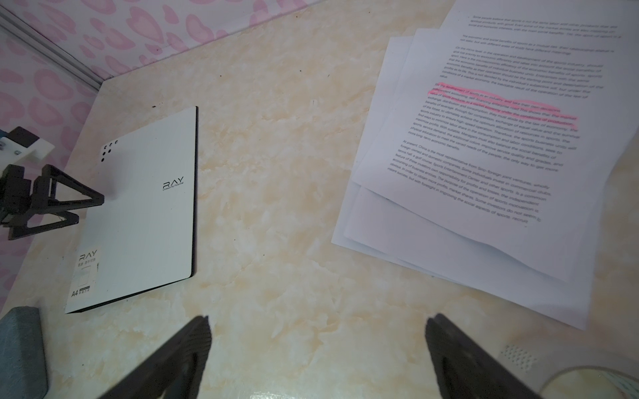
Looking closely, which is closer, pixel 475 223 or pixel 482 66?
pixel 475 223

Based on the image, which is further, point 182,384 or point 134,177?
point 134,177

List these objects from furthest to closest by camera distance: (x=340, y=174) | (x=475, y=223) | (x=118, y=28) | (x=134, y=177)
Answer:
1. (x=118, y=28)
2. (x=134, y=177)
3. (x=340, y=174)
4. (x=475, y=223)

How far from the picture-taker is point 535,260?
0.20 metres

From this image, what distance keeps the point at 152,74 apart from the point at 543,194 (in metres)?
0.75

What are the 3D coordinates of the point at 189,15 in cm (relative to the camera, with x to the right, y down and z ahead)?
(-27.7, -37.5, 48.5)

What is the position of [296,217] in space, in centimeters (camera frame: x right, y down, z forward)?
(-2.7, 2.2, 28.9)

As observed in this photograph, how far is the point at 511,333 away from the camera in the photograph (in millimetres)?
189

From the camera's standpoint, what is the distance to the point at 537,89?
0.24 m

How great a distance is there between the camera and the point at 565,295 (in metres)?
0.18

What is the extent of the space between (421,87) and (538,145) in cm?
13.8

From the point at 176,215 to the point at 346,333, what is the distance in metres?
0.31

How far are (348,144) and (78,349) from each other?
1.653 feet

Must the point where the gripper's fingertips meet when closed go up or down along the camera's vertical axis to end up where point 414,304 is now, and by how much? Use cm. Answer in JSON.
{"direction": "down", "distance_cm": 4.6}

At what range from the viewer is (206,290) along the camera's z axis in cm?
29.9

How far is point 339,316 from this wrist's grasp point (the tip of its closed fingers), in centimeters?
16.0

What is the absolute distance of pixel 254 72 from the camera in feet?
1.35

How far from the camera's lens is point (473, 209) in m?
0.23

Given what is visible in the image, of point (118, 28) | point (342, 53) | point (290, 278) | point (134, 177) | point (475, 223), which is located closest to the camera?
point (475, 223)

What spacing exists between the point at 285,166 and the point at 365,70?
0.582ft

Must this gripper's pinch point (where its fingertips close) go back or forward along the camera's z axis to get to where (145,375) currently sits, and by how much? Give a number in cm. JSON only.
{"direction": "back", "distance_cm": 3.1}

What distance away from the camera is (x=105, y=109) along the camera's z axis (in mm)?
566

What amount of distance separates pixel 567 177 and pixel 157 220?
1.733 feet

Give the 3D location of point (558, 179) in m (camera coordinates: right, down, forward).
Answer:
(0.226, -0.018, 0.209)

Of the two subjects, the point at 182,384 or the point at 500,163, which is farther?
the point at 500,163

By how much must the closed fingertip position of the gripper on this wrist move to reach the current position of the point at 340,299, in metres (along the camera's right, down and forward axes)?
(0.026, 0.051, 0.149)

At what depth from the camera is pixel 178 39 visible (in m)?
0.54
